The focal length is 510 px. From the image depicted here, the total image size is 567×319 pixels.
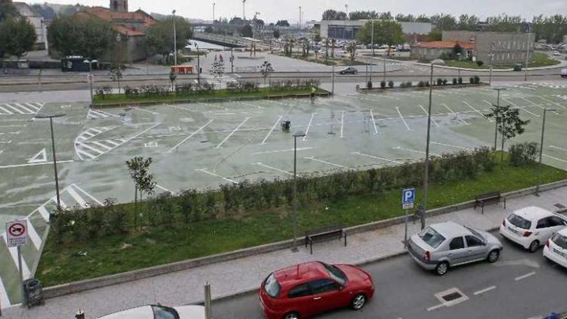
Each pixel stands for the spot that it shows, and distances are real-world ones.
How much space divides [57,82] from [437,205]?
1723 inches

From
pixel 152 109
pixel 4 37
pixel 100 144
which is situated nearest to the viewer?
pixel 100 144

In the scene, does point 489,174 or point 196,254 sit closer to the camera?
point 196,254

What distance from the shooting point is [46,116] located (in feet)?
56.7

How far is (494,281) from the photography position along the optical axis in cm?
1451

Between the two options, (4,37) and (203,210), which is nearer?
(203,210)

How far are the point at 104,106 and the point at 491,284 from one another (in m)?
32.7

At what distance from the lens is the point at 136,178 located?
17609 millimetres

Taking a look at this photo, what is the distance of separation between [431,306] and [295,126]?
2179cm

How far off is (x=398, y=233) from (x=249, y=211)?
5.43 meters

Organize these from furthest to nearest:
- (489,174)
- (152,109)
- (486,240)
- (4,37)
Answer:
(4,37) > (152,109) > (489,174) > (486,240)

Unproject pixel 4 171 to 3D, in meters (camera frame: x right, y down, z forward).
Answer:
(-13.16, 0.58, 23.81)

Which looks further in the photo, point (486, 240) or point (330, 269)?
point (486, 240)

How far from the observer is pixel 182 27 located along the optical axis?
78.9m

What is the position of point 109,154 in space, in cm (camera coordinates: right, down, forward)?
(-924, -27, 2678)

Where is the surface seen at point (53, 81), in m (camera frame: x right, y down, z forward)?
(-23.60, -7.99, 51.78)

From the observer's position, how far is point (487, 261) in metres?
15.6

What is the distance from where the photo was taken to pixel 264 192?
19.0 meters

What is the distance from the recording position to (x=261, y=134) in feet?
104

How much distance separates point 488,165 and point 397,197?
6287mm

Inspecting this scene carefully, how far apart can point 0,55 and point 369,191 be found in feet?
196

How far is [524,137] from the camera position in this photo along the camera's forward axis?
3244cm

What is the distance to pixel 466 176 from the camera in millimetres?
22906
